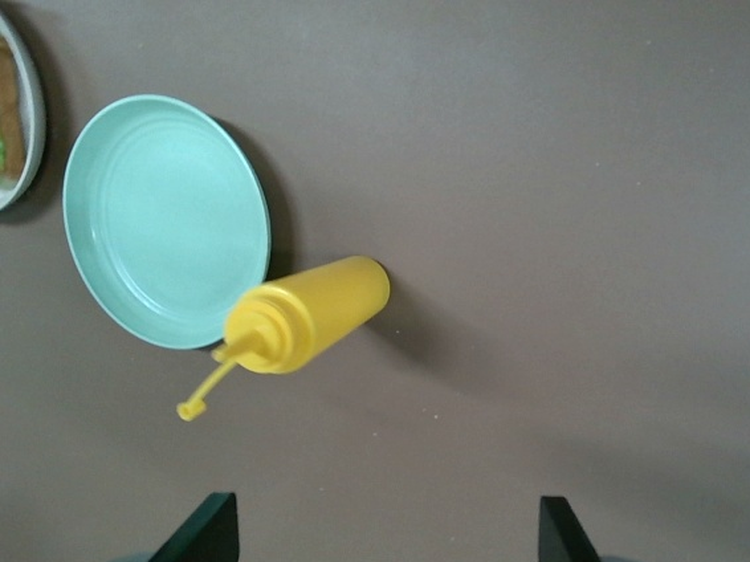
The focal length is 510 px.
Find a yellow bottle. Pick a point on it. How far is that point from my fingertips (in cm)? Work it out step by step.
Where the fingertips would meet: pixel (393, 507), depth ~ 16.4 cm
Yellow bottle: pixel (309, 314), depth ~ 26.0 cm
Ahead = object depth - fingertip depth = 26.0 - 16.4 = 9.6 cm
Right of the fingertips ~ -4.9 cm
Down from the fingertips ~ -6.3 cm
Total distance = sqrt(ahead**2 + right**2 + down**2) = sqrt(9.6**2 + (-4.9)**2 + (-6.3)**2) = 12.5 cm
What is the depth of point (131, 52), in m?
0.41
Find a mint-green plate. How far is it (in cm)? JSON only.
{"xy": [160, 219], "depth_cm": 42.8}
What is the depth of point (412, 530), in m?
0.43
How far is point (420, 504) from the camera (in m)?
0.42
